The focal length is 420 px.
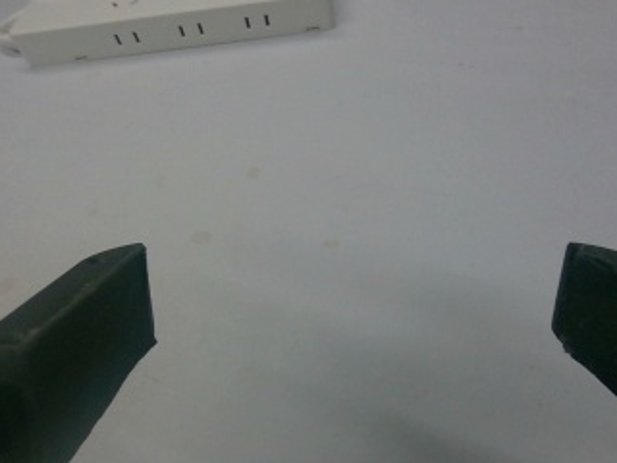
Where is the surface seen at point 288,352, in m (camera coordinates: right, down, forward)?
(-0.007, 0.044, 0.153)

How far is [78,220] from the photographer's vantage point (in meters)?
0.203

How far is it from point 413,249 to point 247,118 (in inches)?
4.72

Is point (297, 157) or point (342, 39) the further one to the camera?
point (342, 39)

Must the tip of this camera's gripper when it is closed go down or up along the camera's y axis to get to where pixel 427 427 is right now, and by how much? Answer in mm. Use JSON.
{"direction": "down", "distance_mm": 56}

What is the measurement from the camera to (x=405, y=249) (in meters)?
0.171

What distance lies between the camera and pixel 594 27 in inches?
9.51

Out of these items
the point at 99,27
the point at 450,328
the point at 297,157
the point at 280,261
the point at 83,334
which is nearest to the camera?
the point at 83,334

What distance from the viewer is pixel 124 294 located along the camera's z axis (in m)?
0.078

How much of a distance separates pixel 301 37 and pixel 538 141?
0.161m

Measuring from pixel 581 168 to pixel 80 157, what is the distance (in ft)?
0.825

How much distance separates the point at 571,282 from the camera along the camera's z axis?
0.084 m

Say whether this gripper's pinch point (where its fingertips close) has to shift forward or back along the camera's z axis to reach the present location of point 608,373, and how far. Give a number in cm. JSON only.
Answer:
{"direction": "back", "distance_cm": 3.5}

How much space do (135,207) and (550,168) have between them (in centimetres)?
19.3

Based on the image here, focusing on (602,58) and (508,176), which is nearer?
(508,176)

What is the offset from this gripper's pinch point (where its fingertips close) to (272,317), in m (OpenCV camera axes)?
(-0.023, 0.027, 0.049)

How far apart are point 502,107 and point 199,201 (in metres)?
0.159

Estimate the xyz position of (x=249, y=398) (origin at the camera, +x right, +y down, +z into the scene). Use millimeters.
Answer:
(-20, 58, 145)

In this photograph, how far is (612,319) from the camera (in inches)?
2.96

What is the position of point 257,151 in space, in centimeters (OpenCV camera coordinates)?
(-2.6, -4.1, 21.6)

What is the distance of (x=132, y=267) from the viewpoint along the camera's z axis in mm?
81

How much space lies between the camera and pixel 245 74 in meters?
0.256

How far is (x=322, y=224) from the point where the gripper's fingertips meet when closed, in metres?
0.072

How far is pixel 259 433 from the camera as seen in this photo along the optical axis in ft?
0.453

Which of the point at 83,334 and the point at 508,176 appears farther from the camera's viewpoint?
the point at 508,176

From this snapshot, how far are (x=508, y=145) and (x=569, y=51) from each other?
3.42 inches

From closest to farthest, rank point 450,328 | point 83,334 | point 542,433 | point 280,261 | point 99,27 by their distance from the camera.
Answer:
point 83,334 < point 542,433 < point 450,328 < point 280,261 < point 99,27
